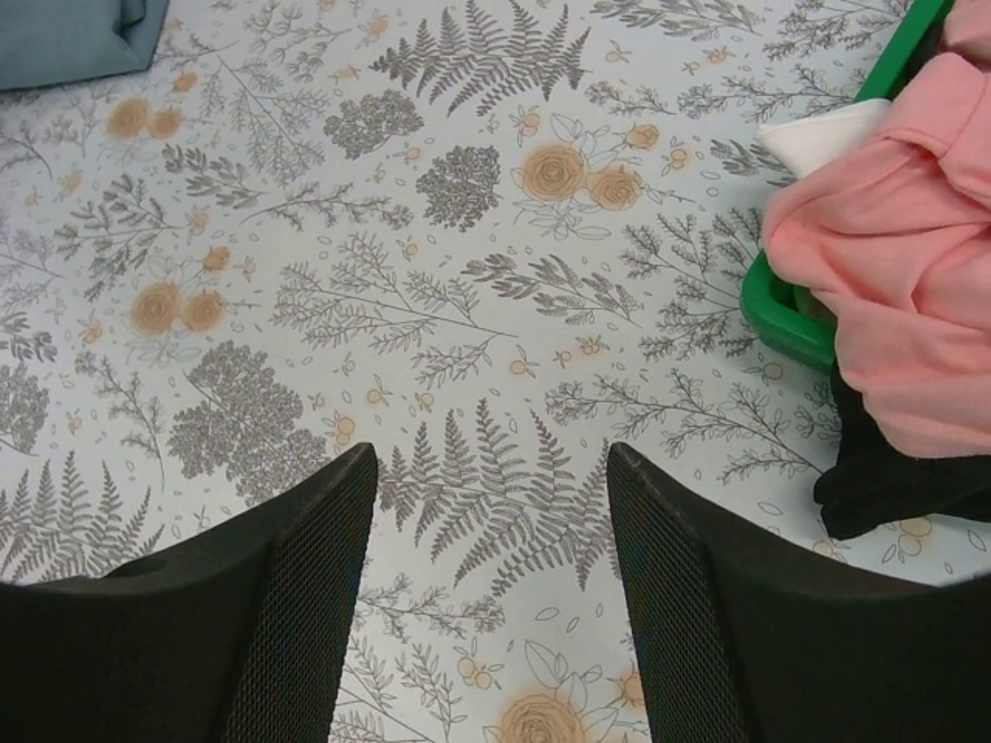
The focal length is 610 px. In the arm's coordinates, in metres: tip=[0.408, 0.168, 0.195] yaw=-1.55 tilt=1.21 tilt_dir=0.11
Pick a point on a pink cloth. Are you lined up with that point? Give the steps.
Pink cloth: pixel (898, 296)
Spot straight below the gripper: (577, 523)
Offset right in the picture ≈ 0.128 m
Offset up in the picture ≈ 0.065 m
Picture right, in the arm's axes = (cos(yaw), sin(yaw)) = (cos(-1.55), sin(-1.55)) = (0.021, -1.000)
Picture up, in the arm's axes = (-sin(yaw), cos(yaw)) = (1.000, 0.021)
Move = offset right × picture right + offset up × picture up = 0.128 × (0.021, -1.000) + 0.065 × (1.000, 0.021) = (0.068, -0.127) m
New position = tip + move = (0.408, 0.168) + (0.068, -0.127) = (0.476, 0.041) m
Length of the move = √(0.068² + (-0.127)²) = 0.144 m
Lined up (within 0.02 m)? 0.144 ≥ 0.02, so no
